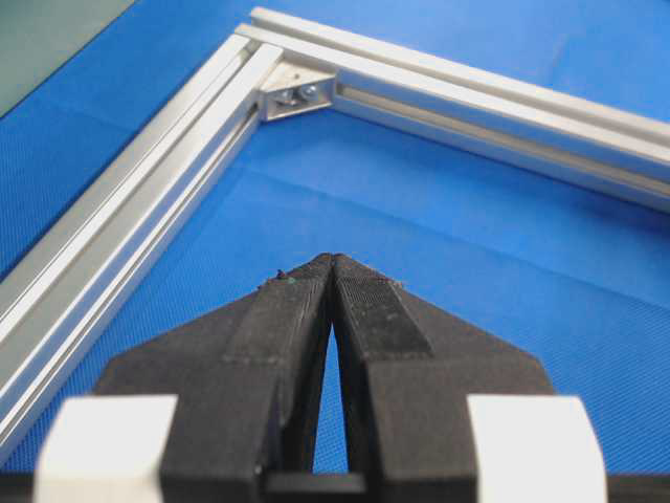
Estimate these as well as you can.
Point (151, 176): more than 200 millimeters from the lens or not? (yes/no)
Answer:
Yes.
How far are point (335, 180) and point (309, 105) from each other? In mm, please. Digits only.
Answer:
47
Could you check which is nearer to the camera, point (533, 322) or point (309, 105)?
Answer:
point (533, 322)
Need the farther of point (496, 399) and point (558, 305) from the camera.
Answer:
point (558, 305)
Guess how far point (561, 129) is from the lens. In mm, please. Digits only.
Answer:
301
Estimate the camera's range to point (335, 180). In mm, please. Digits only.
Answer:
313
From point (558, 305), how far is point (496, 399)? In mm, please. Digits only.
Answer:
221
